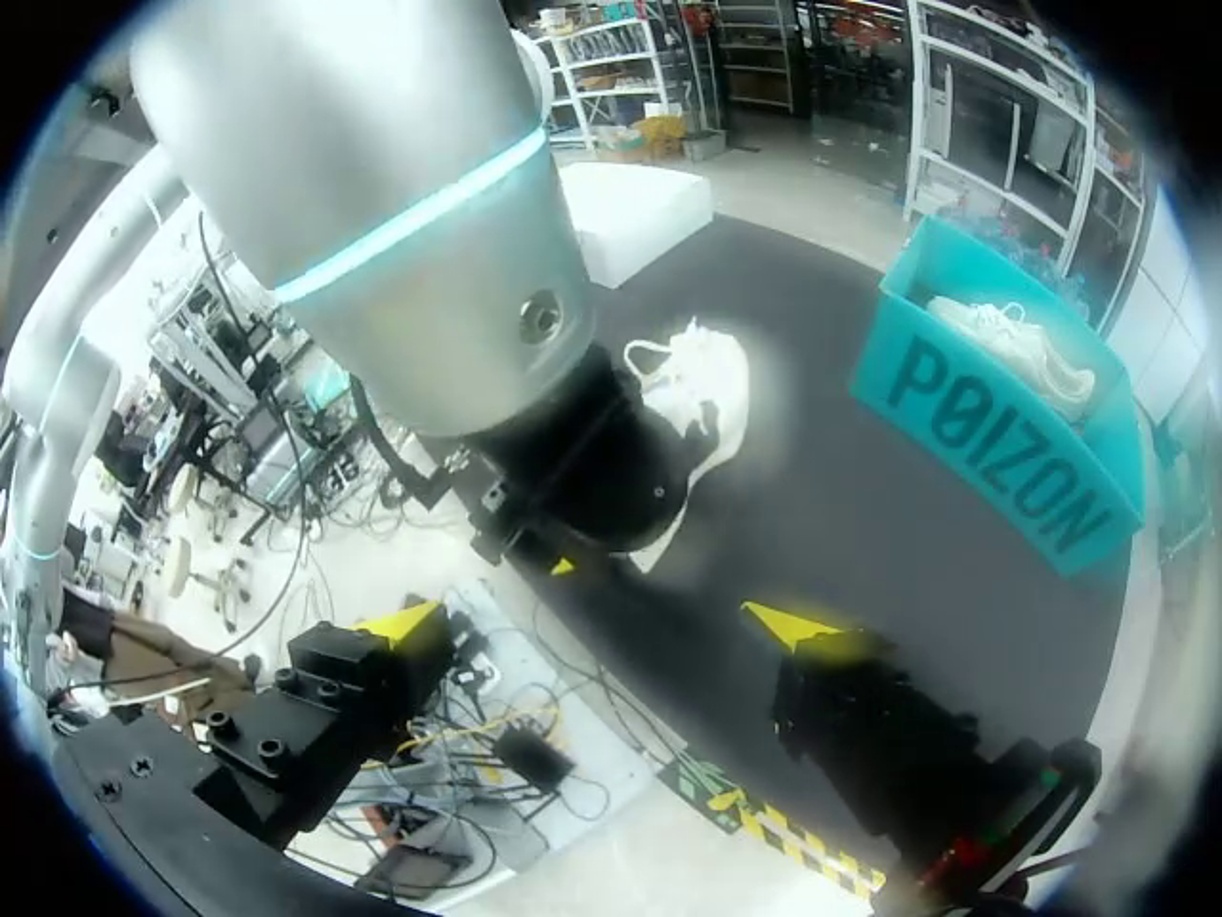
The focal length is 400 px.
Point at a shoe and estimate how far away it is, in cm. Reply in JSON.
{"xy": [697, 390], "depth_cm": 36.6}
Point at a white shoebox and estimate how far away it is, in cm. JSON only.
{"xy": [634, 211], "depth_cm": 55.0}
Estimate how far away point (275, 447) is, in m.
1.461
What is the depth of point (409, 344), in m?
0.088
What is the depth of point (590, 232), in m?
0.536
